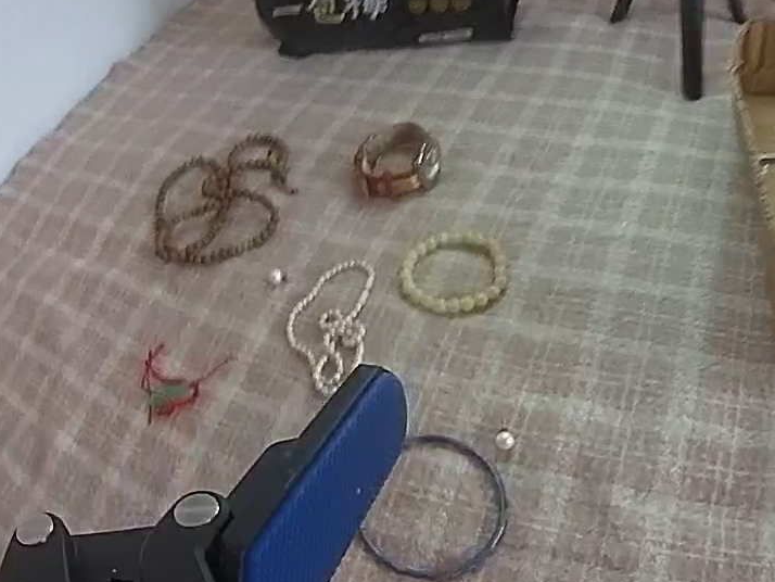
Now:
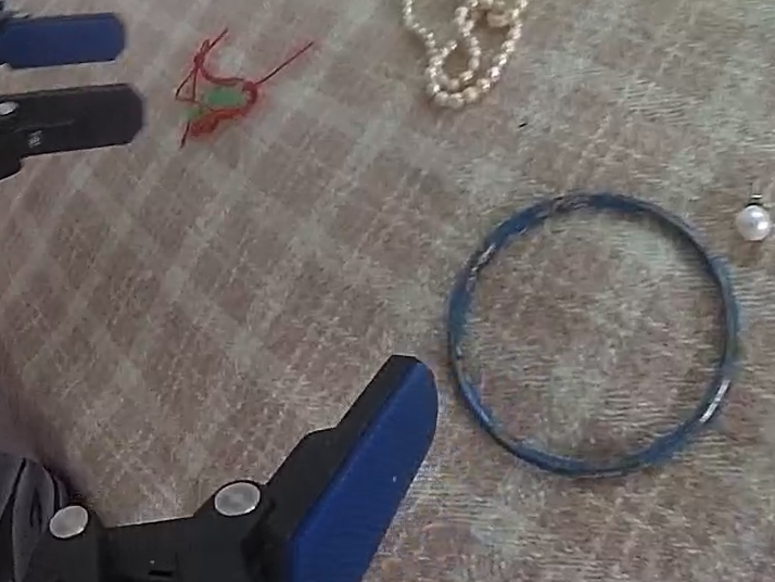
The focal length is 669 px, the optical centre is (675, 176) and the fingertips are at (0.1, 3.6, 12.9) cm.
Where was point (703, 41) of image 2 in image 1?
[467, 344]
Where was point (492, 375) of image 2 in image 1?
[383, 535]
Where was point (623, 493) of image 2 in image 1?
out of view
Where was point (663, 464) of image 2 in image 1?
[480, 566]
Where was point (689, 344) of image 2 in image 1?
[482, 505]
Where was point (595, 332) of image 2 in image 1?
[433, 505]
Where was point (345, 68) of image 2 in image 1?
[258, 373]
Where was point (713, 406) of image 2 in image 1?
[500, 533]
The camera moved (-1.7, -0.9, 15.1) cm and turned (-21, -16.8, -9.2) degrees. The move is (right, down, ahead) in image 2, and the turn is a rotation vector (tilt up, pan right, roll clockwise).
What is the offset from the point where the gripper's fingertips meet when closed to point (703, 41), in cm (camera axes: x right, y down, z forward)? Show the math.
Same point in image 1: (467, 344)
Lens distortion: too large to triangulate
Depth ~ 19.1 cm
Right of the camera = (x - centre x) * depth / focal length = (703 - 675) * 19.1 / 669 = 0.8 cm
Down from the camera = (y - centre y) * depth / focal length = (41 - 176) * 19.1 / 669 = -3.9 cm
Offset = (right, down, depth) - fingertips = (0.8, -3.9, 19.1) - (0.1, 3.6, 12.9) = (0.7, -7.5, 6.2) cm
Between the fingers? no
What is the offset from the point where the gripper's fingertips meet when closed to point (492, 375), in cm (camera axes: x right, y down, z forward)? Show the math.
Same point in image 1: (383, 535)
Lens distortion: too large to triangulate
Depth ~ 15.1 cm
Right of the camera ~ -4.4 cm
Down from the camera ~ 4.7 cm
Offset = (right, down, depth) - fingertips = (-4.4, 4.7, 15.1) - (0.1, 3.6, 12.9) = (-4.5, 1.1, 2.2) cm
Between the fingers? no
